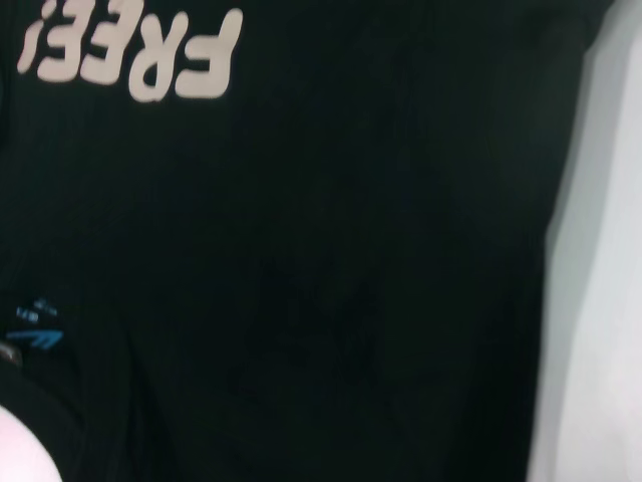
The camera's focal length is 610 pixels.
**Question:** Quick sanity check: the shirt near (331, 251) more than 20 cm out from the camera? Return a boolean. It may not be in the frame, in which case answer "None".
**Answer:** true

**Question:** How much distance lies between point (166, 427) and point (209, 375), point to point, in centimetres? Tell me briefly.
**Answer:** Estimated: 3.2 cm.

**Question:** In the actual world, the label near (31, 325) is how far from point (421, 145), in centimetres? Tell me briefly. It may not be in the frame, in which case answer "None".
**Answer:** approx 23.3 cm

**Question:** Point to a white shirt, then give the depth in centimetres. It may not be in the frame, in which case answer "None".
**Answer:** None

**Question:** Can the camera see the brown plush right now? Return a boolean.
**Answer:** false

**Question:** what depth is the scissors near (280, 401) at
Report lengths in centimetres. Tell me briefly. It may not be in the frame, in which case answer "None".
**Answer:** None

